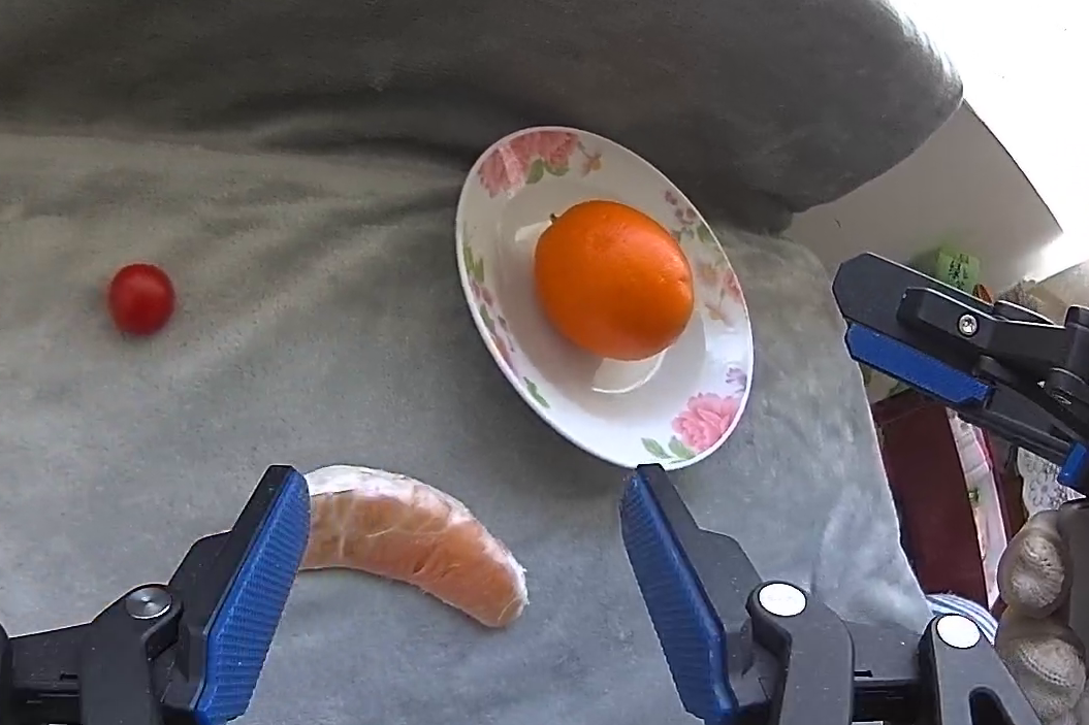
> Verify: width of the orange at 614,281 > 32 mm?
yes
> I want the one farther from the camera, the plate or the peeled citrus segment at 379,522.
the plate
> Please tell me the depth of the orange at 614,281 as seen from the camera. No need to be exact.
roughly 268 mm
